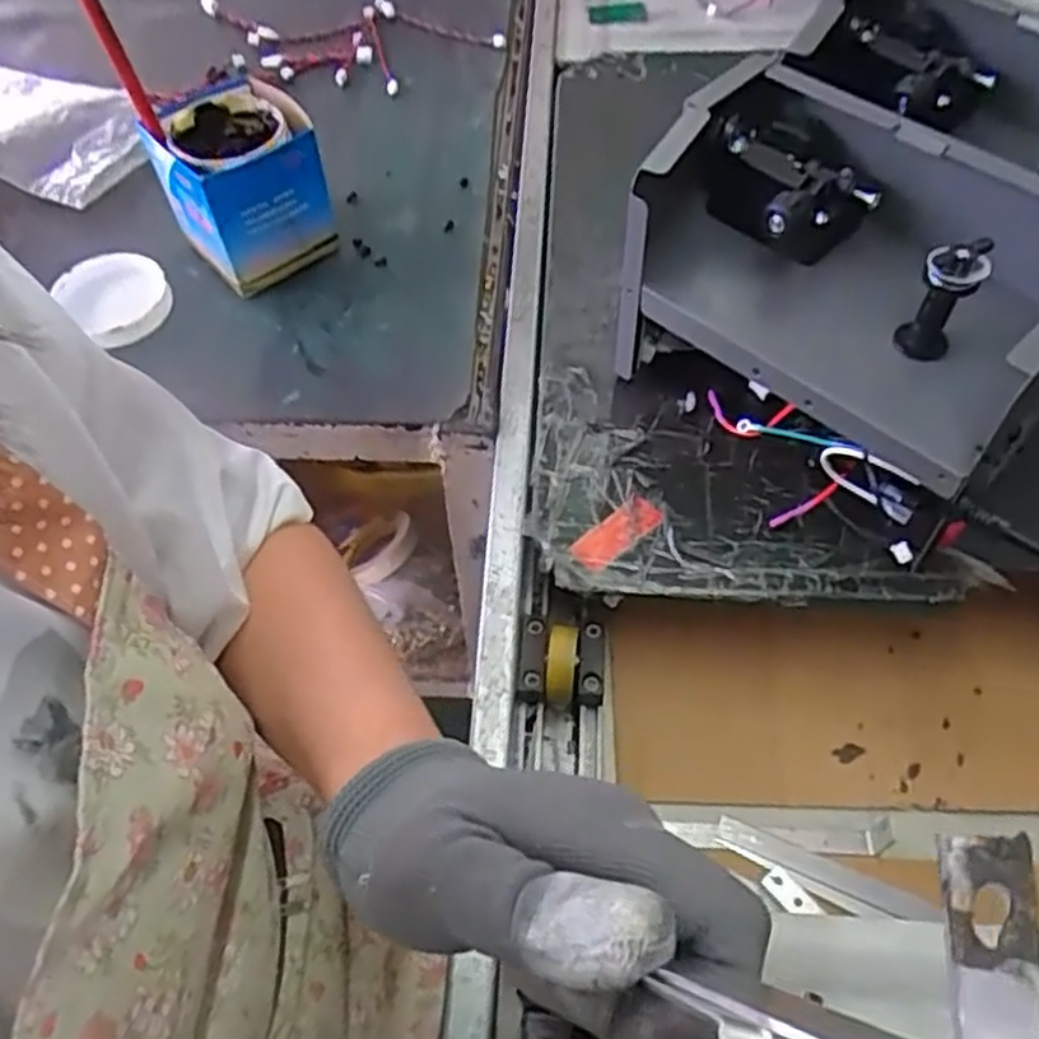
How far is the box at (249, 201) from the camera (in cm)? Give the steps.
Edges: (205, 87), (290, 275)
Physical size ≈ 15.5 cm
Size in the image = √((290 − 205)² + (275 − 87)²) = 206 px
Focal length ≈ 880 px
Distance = focal length × physical size ÷ size in the image = 880 × 15.5 ÷ 206 = 66.2 cm
